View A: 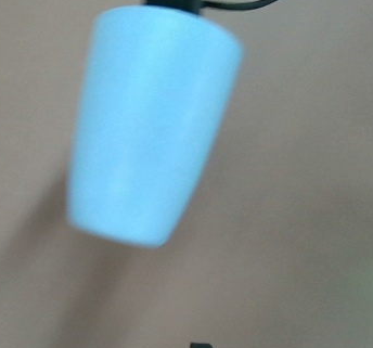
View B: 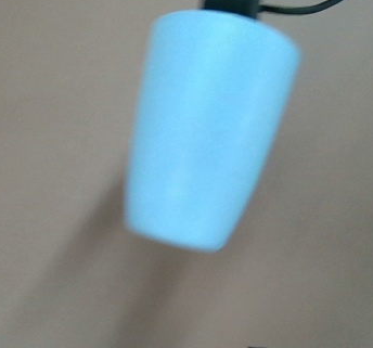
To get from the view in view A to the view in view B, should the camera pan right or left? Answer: left
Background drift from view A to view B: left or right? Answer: right
